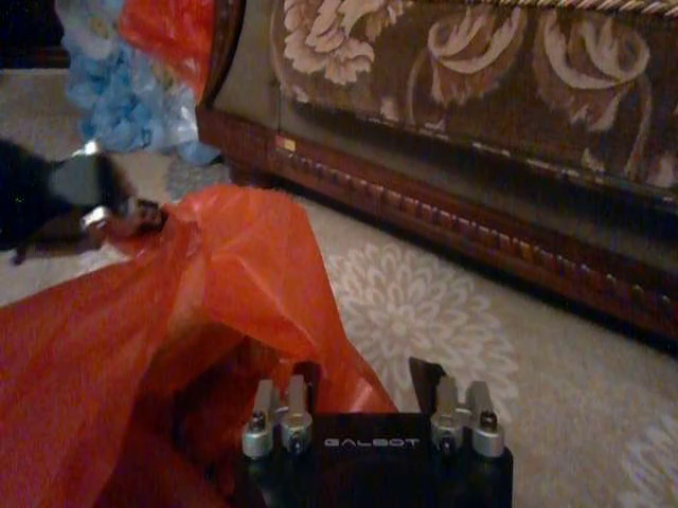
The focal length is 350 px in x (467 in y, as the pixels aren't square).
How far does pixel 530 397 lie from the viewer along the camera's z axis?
23.73 inches

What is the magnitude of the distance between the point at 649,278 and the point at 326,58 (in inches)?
24.85

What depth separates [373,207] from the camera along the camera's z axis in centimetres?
78.5

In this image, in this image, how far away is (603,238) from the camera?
0.602 metres

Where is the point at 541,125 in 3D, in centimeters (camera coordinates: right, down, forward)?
(29.2, -14.7, 50.2)

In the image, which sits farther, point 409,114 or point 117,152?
point 117,152

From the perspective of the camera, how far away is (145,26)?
3.148 feet

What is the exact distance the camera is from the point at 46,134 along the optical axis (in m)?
1.109

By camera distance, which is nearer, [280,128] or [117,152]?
[280,128]

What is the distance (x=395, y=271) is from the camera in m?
0.798

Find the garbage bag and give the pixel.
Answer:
(244, 275)

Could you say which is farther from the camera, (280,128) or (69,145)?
(69,145)

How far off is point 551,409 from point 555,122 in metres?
0.359

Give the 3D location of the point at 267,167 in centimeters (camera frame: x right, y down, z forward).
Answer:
(-19.3, -17.7, 88.5)

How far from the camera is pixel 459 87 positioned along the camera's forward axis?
541 millimetres

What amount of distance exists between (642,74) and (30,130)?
1.572m

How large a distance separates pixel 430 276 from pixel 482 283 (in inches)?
4.70

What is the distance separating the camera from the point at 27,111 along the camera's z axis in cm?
120.9
